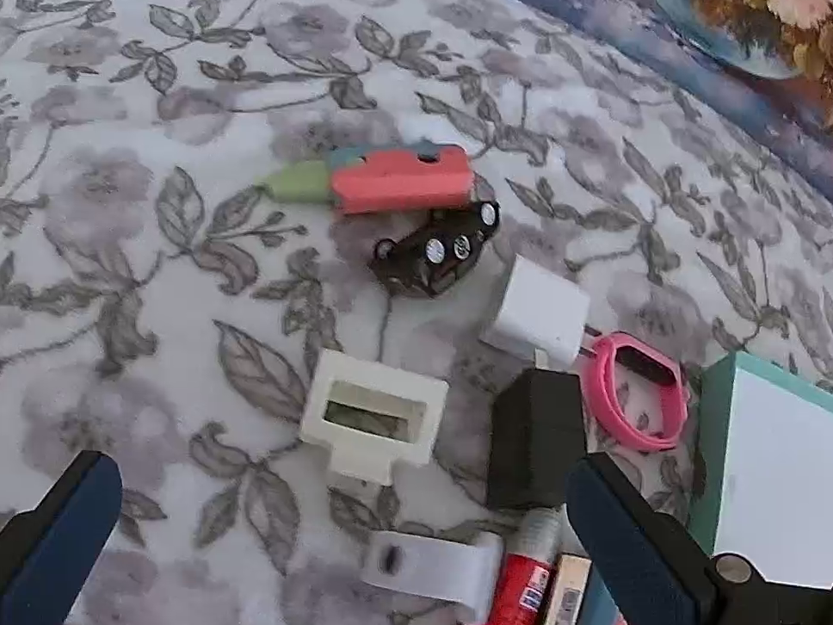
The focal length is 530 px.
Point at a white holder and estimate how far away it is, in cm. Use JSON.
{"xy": [373, 414], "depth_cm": 21.8}
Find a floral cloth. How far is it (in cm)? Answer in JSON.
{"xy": [0, 244], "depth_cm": 23.1}
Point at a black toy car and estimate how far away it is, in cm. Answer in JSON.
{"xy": [430, 259], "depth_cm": 21.5}
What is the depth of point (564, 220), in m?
0.277
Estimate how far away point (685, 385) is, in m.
0.239
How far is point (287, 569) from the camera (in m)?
0.185
